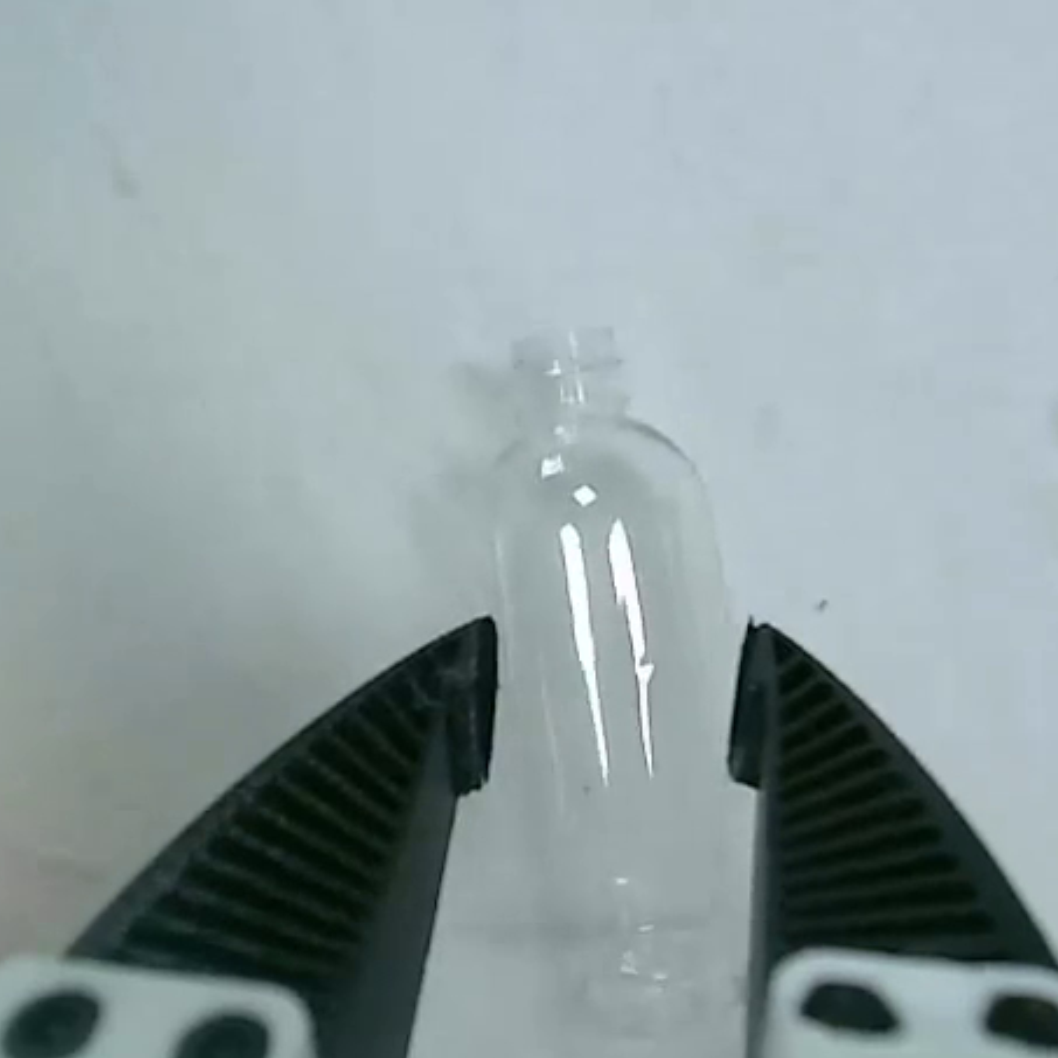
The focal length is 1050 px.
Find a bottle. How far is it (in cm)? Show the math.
Position in the image: (615, 676)
Endpoints: (599, 330), (620, 1037)
Size in pixels = sqrt((620 - 599)^2 + (1037 - 330)^2) = 707 px
Actual size ≈ 13.5 cm
Distance from the camera = focal length * actual size / size in pixels = 1050 * 13.5 / 707 = 20.0 cm
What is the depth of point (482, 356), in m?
0.210
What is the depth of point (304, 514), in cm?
21.7
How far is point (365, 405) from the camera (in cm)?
21.5
